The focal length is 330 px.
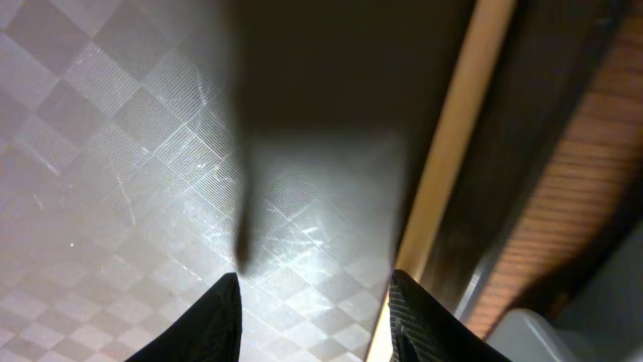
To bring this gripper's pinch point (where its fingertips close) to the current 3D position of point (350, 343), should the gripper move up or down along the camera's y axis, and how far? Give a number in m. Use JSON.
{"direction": "down", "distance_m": 0.028}

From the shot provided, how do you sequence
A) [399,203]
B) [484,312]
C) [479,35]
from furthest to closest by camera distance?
[484,312] > [399,203] > [479,35]

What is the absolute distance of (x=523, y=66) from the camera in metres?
0.074

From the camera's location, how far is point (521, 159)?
3.34 inches

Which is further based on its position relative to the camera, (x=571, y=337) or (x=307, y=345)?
(x=307, y=345)

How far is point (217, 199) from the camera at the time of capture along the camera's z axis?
0.089m

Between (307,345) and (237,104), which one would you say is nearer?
(237,104)

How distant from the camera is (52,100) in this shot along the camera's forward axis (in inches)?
2.94

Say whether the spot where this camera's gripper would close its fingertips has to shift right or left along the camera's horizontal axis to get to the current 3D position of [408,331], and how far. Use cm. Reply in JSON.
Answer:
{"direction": "right", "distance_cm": 2.4}

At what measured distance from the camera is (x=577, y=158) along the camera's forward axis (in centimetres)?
8.4

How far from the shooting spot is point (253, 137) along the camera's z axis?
0.080m

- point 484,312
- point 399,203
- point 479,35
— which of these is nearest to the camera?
point 479,35

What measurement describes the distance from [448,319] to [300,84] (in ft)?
0.200

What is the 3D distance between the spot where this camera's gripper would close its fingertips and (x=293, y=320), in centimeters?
2.9

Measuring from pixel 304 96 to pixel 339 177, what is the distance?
23 millimetres

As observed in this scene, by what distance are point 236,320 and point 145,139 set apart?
56 millimetres

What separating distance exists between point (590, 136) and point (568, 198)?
19 millimetres

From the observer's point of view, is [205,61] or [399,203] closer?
[205,61]

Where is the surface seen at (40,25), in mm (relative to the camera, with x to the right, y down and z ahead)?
(-57, -32, 67)

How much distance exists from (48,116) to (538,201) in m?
0.129

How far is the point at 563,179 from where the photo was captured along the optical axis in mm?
88

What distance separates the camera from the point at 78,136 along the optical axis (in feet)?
0.260

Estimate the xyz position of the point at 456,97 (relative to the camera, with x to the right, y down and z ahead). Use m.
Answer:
(0.033, -0.019, 0.077)

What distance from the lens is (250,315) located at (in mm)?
116

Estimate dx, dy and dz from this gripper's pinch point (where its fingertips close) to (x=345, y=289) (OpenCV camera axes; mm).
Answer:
(9, 2, 14)

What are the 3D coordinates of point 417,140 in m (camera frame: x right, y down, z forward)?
(0.025, -0.010, 0.082)

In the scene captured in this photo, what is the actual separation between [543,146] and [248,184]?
0.077 m
